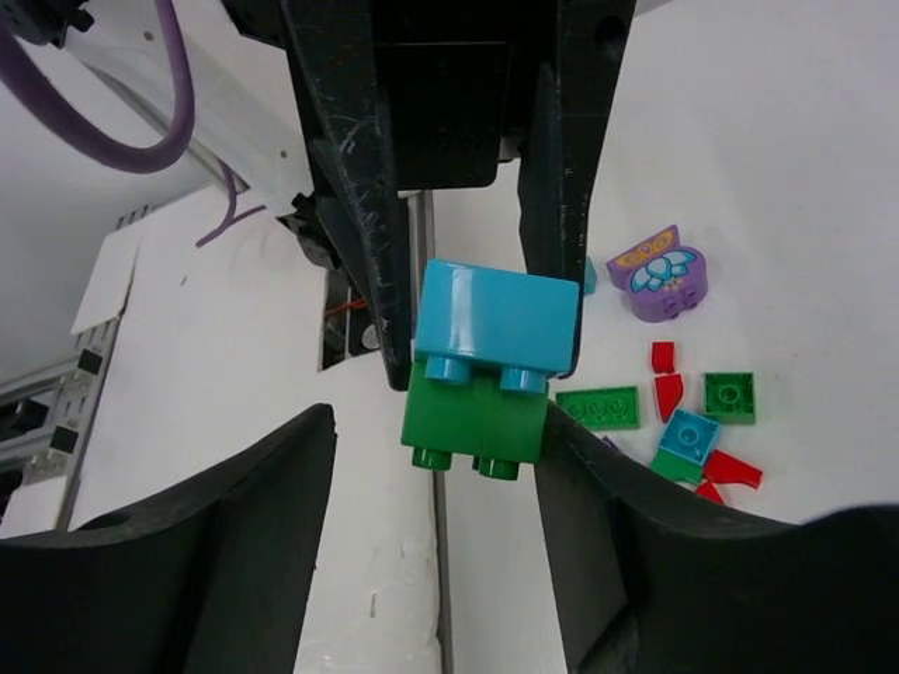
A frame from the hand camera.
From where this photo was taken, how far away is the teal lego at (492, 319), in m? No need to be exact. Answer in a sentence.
From the viewpoint of this photo, the teal lego at (492, 319) is 0.11 m away.

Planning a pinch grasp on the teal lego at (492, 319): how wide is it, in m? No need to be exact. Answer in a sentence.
The teal lego at (492, 319) measures 0.02 m across.

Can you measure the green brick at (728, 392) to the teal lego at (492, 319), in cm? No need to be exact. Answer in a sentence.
The real-world distance between the green brick at (728, 392) and the teal lego at (492, 319) is approximately 33 cm.

